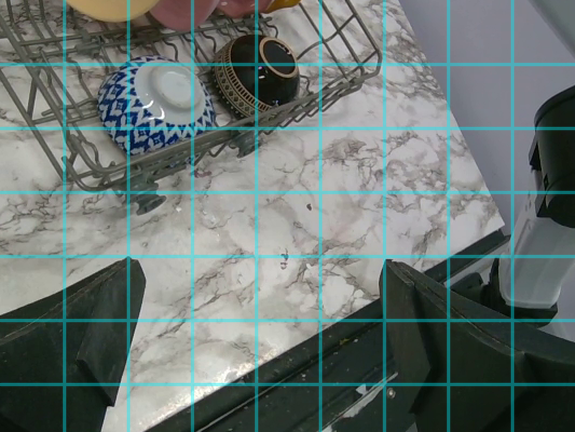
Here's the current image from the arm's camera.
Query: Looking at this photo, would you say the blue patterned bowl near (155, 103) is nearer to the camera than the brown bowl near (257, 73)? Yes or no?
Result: yes
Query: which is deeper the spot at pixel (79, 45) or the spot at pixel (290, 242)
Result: the spot at pixel (290, 242)
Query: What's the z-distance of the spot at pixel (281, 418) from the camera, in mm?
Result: 417 millimeters
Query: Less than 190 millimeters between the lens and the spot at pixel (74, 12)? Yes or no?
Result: no
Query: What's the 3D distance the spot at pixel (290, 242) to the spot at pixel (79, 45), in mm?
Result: 302 millimeters
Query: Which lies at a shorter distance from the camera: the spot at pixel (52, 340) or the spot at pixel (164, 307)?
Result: the spot at pixel (52, 340)
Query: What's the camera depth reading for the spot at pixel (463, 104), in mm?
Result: 843 millimeters
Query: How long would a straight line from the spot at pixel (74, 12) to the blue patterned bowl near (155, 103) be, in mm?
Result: 156 millimeters
